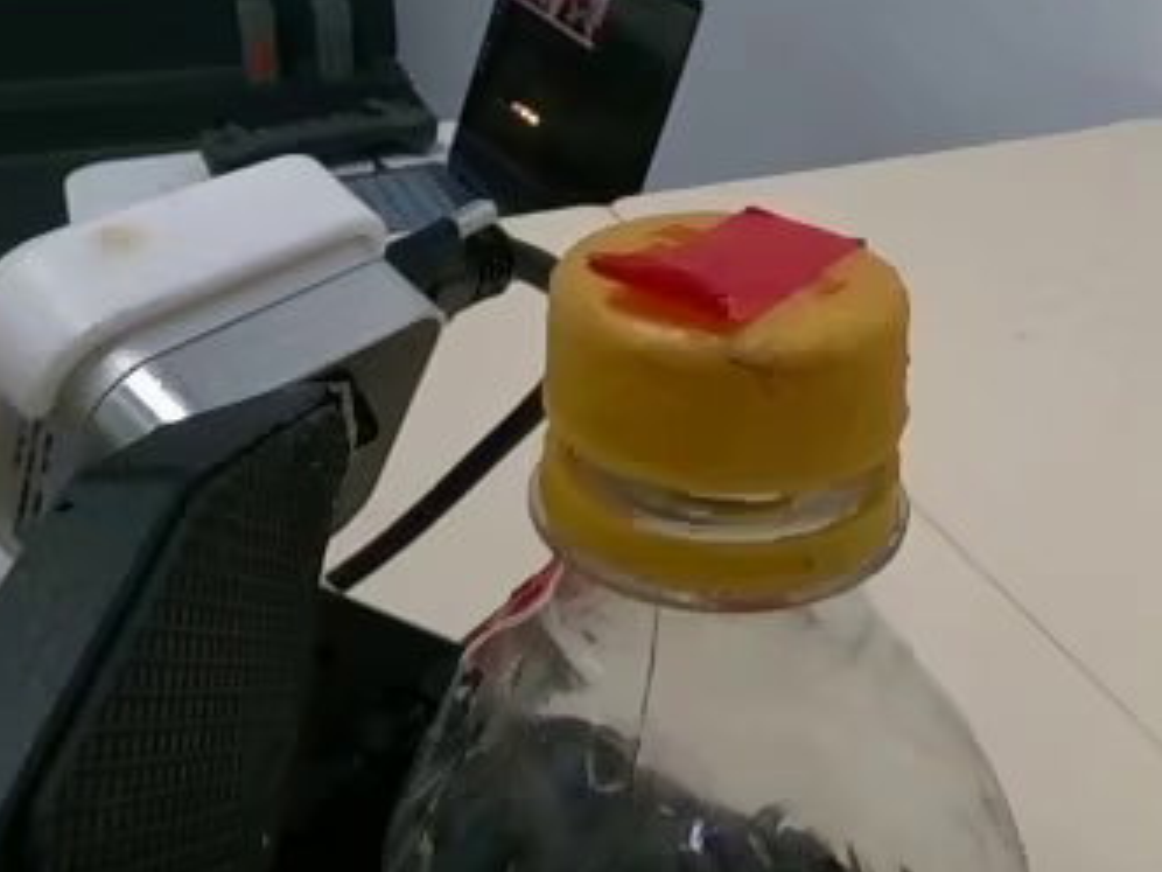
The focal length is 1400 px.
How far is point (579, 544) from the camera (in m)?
0.105
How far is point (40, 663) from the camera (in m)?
0.064
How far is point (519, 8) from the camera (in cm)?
100.2
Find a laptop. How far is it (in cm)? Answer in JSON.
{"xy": [586, 57], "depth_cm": 94.2}
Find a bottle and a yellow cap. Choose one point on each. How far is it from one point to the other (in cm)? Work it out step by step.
Bottle: pixel (708, 852), depth: about 11.2 cm
Yellow cap: pixel (785, 400), depth: about 9.4 cm
Gap across the image: about 3.8 cm
Depth gap = 11.2 - 9.4 = 1.8 cm
Straight-line distance = sqrt(gap across the image^2 + depth gap^2) = sqrt(3.8^2 + 1.8^2) = 4.2 cm
